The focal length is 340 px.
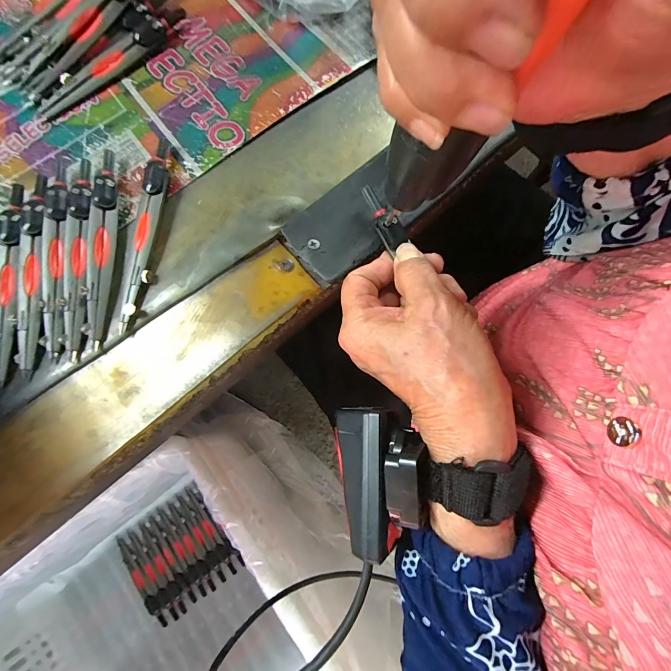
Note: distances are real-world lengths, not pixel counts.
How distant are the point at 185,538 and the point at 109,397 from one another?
1.197ft

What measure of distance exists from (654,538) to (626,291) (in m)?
0.11

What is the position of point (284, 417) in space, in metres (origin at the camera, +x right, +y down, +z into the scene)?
(-0.126, 0.200, 0.826)

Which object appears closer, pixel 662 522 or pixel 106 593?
pixel 662 522

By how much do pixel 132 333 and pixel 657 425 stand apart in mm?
261

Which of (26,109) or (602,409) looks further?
(26,109)

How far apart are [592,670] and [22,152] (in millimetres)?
402

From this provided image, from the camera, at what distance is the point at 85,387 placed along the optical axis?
199 millimetres

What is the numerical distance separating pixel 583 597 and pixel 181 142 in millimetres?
323

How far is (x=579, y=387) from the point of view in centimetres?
17.0

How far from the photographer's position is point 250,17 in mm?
256

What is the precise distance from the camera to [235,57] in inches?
9.81

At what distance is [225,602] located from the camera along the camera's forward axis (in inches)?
17.65

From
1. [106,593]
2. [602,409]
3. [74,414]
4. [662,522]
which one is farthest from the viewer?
[106,593]

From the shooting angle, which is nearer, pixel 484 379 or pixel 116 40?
pixel 484 379

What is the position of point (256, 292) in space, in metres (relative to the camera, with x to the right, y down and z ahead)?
(-0.049, -0.027, 0.210)

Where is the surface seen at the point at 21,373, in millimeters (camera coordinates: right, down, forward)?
(-183, 22, 196)

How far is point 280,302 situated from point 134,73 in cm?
20.9

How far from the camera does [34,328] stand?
19.9 centimetres

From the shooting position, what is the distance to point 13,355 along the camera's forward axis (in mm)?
196

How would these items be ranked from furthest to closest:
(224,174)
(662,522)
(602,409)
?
(224,174)
(602,409)
(662,522)

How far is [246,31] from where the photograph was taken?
0.834 ft

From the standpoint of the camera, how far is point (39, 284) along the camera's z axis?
8.02 inches
